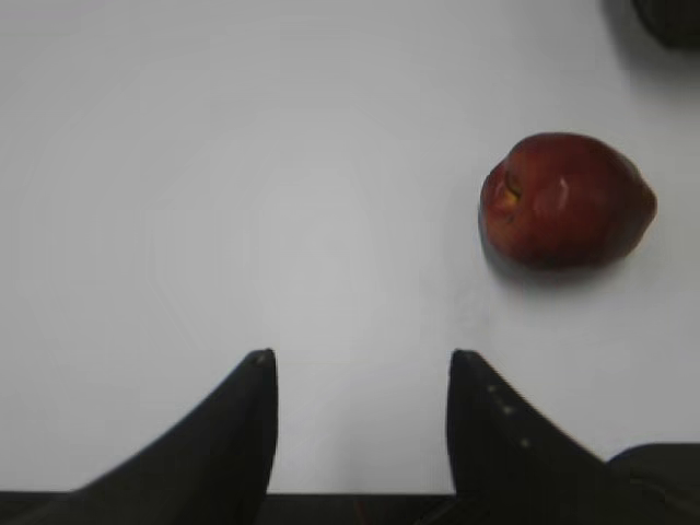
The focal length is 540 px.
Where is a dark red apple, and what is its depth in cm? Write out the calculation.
Location: (567, 200)
Opposite edges: (568, 133), (568, 267)
Apparent size = 267 - 133 = 134 px
Physical size ≈ 6.6 cm
Depth = focal length · physical size / apparent size = 540 · 6.6 / 134 = 26.6 cm
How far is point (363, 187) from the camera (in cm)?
32.6
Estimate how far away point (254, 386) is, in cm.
10.5
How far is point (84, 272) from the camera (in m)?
0.318
